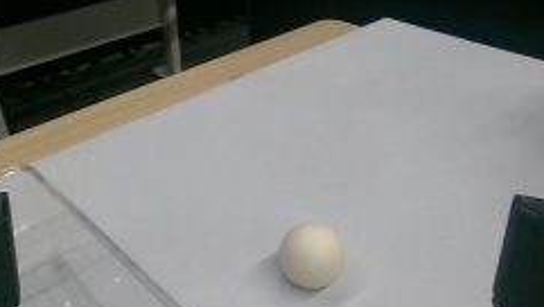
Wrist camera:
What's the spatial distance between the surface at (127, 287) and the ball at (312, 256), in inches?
From the surface at (127, 287) to the ball at (312, 256) it is 4.6 in.
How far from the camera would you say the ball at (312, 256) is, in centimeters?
The range from the camera to the ball at (312, 256) is 28.6 cm.
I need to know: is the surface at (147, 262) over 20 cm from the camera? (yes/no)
Yes.
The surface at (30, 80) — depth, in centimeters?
The estimated depth of the surface at (30, 80) from the camera is 197.6 cm.
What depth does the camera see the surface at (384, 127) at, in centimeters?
From the viewpoint of this photo, the surface at (384, 127) is 47.1 cm away.
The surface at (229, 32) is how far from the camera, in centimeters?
Along the camera's viewing axis, the surface at (229, 32) is 255.2 cm out.
